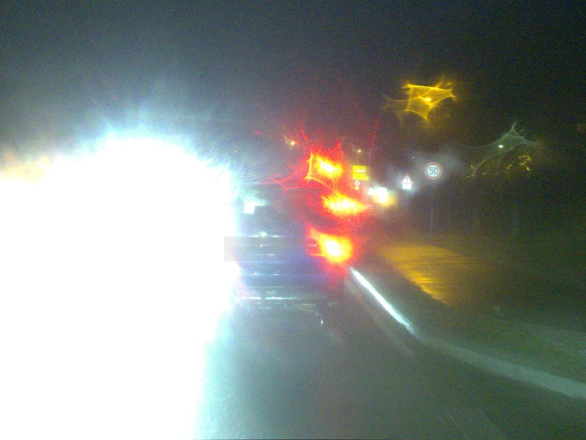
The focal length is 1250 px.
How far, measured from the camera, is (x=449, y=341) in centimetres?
1272

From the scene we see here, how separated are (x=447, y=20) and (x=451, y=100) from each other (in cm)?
280

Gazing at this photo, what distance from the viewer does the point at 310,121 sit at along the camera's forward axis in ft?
42.4

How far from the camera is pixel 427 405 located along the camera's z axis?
9.48m

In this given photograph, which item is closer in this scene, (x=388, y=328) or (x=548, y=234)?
(x=388, y=328)

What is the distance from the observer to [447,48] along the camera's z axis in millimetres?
44488

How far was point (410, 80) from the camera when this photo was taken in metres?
44.8

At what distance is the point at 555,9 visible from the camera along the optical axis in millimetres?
41001

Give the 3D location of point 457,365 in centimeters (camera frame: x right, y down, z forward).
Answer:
(155, 135, 1182)

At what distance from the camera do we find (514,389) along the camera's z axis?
1025cm

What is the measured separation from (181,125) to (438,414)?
4.99m

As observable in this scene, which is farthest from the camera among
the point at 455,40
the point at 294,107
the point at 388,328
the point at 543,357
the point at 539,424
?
the point at 455,40

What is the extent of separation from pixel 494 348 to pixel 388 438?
14.0 ft

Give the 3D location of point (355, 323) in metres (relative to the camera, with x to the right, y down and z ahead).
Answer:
(0.65, 1.06, 12.97)

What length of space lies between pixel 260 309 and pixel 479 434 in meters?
4.94

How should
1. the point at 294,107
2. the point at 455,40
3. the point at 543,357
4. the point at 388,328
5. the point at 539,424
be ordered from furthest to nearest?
the point at 455,40 → the point at 388,328 → the point at 294,107 → the point at 543,357 → the point at 539,424

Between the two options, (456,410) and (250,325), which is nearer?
(456,410)

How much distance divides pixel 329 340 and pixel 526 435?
4.97m

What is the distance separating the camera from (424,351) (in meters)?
12.8

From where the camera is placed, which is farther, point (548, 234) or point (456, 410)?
point (548, 234)

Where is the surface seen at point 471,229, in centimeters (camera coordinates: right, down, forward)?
(636, 35, 4472)

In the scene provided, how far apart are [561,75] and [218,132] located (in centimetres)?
1843

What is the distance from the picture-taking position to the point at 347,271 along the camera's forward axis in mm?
13034
